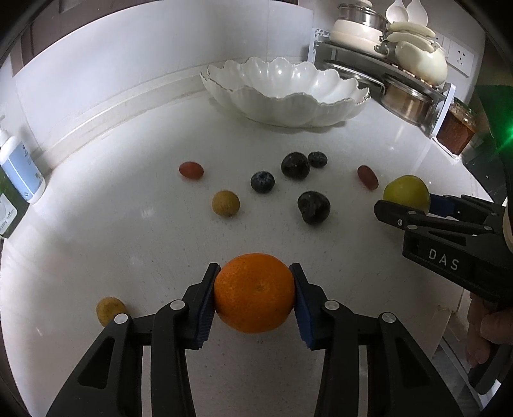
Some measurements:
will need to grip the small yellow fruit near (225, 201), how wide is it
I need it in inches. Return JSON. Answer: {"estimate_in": 0.9}
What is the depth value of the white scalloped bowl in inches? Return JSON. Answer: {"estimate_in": 13.1}
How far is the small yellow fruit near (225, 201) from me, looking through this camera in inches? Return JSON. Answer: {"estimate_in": 6.1}
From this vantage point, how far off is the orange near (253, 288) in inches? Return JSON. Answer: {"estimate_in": 3.4}
